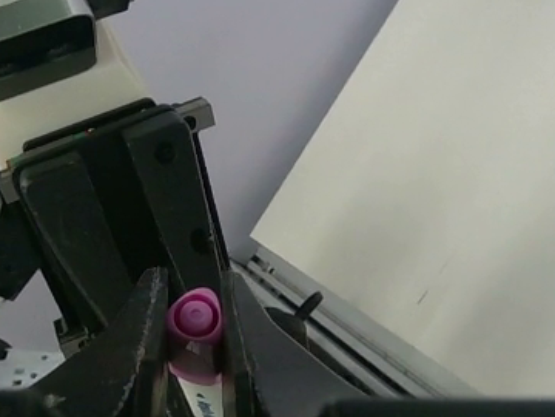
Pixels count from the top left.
### Which is farther away in this picture, the point at (309, 145) or the point at (466, 281)?
point at (309, 145)

### how far apart the point at (420, 386) and the point at (466, 281)
I need it in cm. A rough figure will do. Just the number.
10

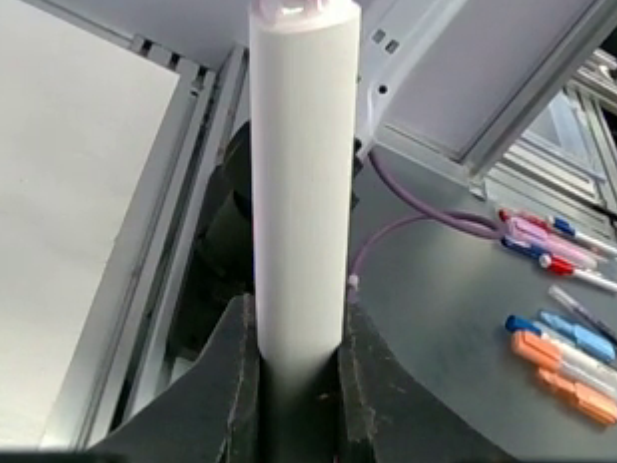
### Which is farther away in this picture, the point at (548, 444) or the point at (430, 108)?
point at (430, 108)

### how far apart the point at (294, 344) and the point at (164, 102)
I need it in cm. A rough figure will do. Just the number.
61

